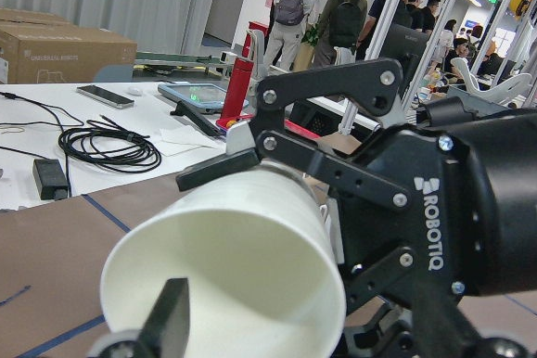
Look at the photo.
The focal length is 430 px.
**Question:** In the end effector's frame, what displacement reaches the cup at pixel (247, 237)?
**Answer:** left by 0.9 inches / up by 0.8 inches / forward by 0.1 inches

